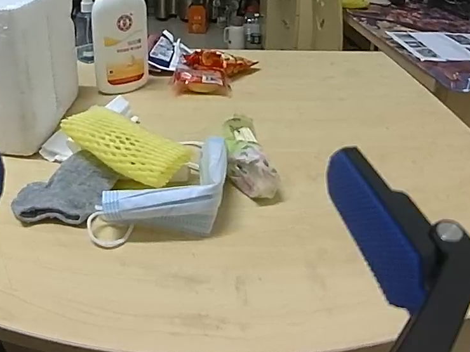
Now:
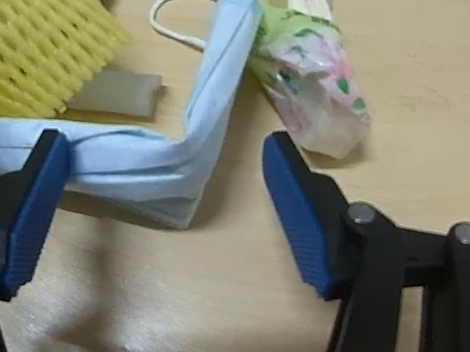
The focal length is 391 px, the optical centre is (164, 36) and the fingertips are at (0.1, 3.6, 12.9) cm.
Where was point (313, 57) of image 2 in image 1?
[251, 155]
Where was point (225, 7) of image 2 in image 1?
[211, 144]
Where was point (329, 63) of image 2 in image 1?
[258, 156]
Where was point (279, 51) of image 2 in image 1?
[236, 156]
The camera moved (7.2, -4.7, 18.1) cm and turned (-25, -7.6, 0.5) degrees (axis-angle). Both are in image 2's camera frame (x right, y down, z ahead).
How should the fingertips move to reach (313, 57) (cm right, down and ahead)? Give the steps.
Same point in image 1: (251, 155)
Lens distortion: too large to triangulate
Estimated depth ≈ 12.9 cm
Right of the camera ≈ 5.2 cm
Down from the camera ≈ 0.7 cm
From the fingertips = (right, down, depth) − fingertips = (5.2, 0.7, 12.9) − (0.1, 3.6, 12.9) = (5.1, -2.9, 0.0) cm
If I closed now, would that point be between the fingertips? no
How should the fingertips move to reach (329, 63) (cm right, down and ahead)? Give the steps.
Same point in image 1: (258, 156)
Lens distortion: too large to triangulate
Estimated depth ≈ 12.6 cm
Right of the camera ≈ 5.7 cm
Down from the camera ≈ 0.9 cm
From the fingertips = (right, down, depth) − fingertips = (5.7, 0.9, 12.6) − (0.1, 3.6, 12.9) = (5.6, -2.7, -0.3) cm
If I closed now, would that point be between the fingertips? no
